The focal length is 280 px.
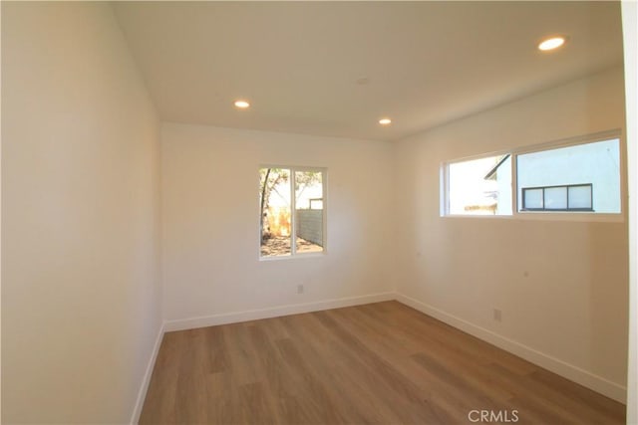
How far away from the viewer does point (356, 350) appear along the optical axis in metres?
2.90

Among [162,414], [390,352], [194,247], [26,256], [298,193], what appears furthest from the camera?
[298,193]

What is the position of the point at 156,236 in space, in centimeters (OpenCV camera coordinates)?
(-169, 25, 292)

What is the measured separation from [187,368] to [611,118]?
13.4ft

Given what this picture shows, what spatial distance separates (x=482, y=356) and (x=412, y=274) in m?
1.55

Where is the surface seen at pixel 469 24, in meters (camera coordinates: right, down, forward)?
(0.87, -1.09, 1.63)

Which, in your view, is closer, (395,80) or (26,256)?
(26,256)

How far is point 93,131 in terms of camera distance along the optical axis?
123cm

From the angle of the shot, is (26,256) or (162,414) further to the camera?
(162,414)

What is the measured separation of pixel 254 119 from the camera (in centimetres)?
332

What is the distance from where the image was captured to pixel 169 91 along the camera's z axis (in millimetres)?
2486

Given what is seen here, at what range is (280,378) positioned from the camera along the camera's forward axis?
2426 millimetres

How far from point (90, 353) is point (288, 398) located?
59.2 inches

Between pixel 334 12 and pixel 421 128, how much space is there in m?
2.65

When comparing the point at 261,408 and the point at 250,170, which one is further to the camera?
the point at 250,170

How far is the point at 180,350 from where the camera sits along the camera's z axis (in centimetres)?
290

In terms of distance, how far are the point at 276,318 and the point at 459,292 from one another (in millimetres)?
2336

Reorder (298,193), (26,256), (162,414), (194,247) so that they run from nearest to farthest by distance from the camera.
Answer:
1. (26,256)
2. (162,414)
3. (194,247)
4. (298,193)

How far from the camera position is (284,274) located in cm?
392

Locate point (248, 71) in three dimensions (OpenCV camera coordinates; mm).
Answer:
(-537, -1082, 2156)

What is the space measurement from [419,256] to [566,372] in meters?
1.95

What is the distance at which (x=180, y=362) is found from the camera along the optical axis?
2676 millimetres

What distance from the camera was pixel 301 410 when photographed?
2.04 metres
